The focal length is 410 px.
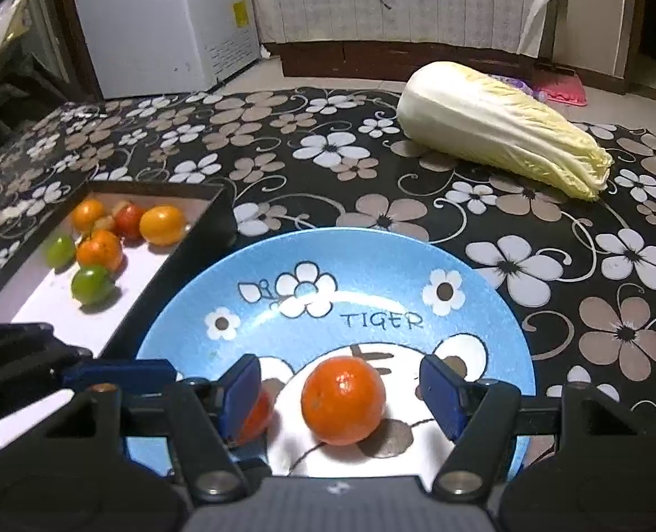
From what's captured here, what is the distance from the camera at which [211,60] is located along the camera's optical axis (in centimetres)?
176.5

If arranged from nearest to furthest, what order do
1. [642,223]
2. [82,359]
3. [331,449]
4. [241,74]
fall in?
1. [82,359]
2. [331,449]
3. [642,223]
4. [241,74]

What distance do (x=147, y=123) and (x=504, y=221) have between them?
1.614ft

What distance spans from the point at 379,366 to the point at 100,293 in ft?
0.662

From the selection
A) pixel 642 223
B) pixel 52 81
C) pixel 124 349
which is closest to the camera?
pixel 124 349

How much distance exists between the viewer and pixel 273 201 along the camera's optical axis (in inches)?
13.76

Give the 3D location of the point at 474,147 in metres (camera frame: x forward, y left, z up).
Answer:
(0.335, -0.127, 0.103)

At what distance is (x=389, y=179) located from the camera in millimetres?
359

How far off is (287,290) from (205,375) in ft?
0.246

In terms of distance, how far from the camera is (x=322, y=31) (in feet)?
5.287

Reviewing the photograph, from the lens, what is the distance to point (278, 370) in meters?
0.227

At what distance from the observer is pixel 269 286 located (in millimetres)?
261

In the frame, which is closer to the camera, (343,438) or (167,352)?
(343,438)

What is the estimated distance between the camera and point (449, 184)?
343mm

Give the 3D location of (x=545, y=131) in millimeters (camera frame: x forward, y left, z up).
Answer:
(296, -179, 111)

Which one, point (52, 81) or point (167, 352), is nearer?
point (167, 352)

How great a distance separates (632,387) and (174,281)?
292 millimetres

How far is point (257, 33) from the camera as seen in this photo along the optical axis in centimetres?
205.1

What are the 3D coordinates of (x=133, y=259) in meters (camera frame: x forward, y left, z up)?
(0.313, 0.159, 0.005)

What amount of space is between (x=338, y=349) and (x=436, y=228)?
129 mm

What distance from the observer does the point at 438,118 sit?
13.13 inches

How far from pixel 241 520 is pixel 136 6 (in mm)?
2155

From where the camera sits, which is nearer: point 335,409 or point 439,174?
point 335,409
